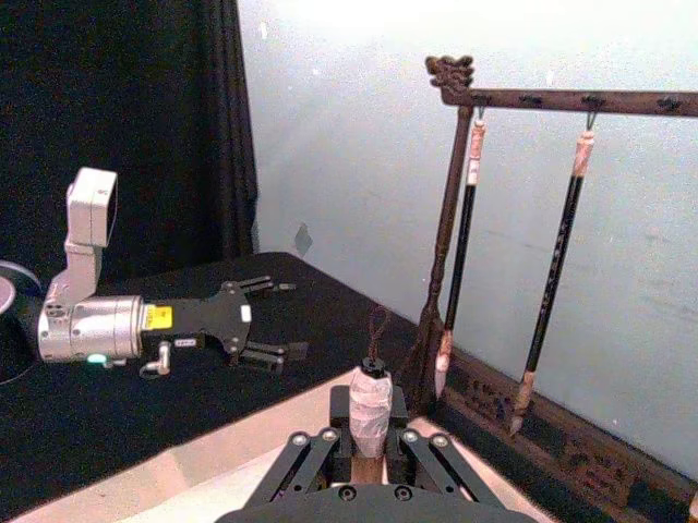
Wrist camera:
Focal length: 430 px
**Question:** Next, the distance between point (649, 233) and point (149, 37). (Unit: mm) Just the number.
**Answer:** 886

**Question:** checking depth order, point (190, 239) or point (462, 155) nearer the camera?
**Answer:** point (462, 155)

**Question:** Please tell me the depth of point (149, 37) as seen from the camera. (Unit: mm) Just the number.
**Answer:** 822

